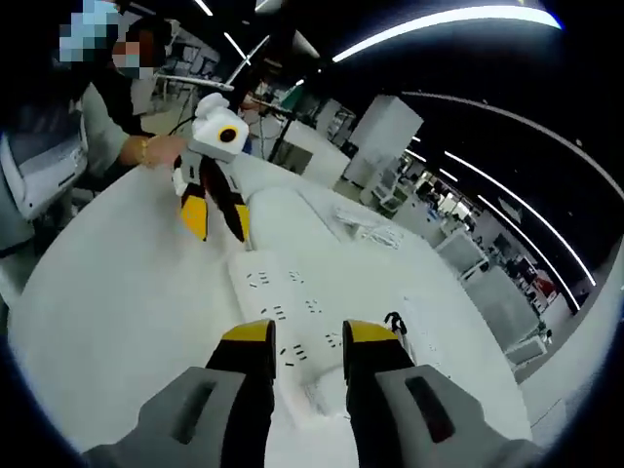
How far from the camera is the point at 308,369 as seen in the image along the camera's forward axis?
0.504 ft

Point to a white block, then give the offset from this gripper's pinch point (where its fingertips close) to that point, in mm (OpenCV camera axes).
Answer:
[317,395], offset (-6, 84, 9)

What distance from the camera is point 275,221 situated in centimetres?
38.4

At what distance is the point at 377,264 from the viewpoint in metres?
0.457

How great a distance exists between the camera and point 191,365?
0.128 metres

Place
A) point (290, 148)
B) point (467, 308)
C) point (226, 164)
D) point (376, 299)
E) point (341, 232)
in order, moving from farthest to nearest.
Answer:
point (290, 148), point (467, 308), point (341, 232), point (376, 299), point (226, 164)

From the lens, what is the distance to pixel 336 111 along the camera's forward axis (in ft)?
16.316

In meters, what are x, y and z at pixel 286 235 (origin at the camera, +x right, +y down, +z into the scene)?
(-0.044, 0.005, 0.367)

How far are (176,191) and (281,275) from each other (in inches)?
6.00

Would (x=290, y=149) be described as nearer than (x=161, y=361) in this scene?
No

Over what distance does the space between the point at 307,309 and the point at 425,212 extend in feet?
9.196

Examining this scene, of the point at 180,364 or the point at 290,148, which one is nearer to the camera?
the point at 180,364

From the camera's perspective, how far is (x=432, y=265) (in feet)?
2.305

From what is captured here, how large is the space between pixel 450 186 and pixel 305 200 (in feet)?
18.002

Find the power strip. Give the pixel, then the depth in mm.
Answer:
[281,302], 201 mm

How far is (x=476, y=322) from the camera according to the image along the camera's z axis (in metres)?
0.510

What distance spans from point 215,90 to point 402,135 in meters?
4.561

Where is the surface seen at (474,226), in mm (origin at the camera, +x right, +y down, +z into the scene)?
(3943, -149, 3831)

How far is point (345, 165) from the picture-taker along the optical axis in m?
2.186
